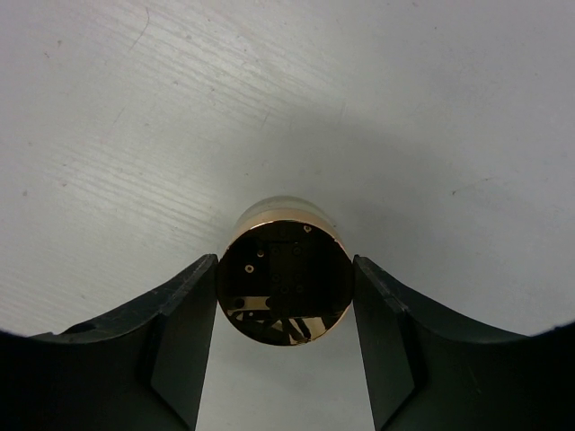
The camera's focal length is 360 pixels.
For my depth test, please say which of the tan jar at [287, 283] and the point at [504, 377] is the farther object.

The tan jar at [287, 283].

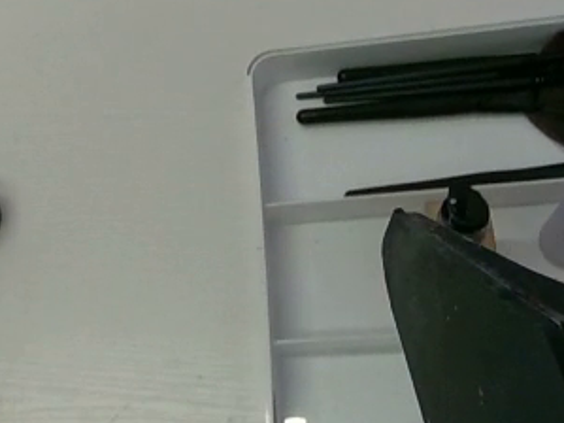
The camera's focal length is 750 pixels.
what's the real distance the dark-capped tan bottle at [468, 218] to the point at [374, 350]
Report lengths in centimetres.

About 11.0 centimeters.

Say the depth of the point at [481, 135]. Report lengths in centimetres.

About 48.5 centimeters.

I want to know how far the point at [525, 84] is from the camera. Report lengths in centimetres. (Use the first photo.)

About 16.7 centimeters.

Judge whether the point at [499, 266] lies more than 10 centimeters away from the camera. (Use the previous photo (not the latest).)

Yes.

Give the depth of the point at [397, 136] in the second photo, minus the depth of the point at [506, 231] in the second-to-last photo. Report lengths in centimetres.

30.5 centimeters.

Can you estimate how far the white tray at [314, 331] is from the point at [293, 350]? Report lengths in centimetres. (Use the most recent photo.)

About 1.8 centimeters.

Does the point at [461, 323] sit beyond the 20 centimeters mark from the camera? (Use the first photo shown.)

No.

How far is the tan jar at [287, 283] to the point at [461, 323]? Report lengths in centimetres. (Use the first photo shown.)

About 7.5 centimeters.

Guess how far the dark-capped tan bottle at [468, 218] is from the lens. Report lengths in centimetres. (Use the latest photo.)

About 37.3 centimeters.

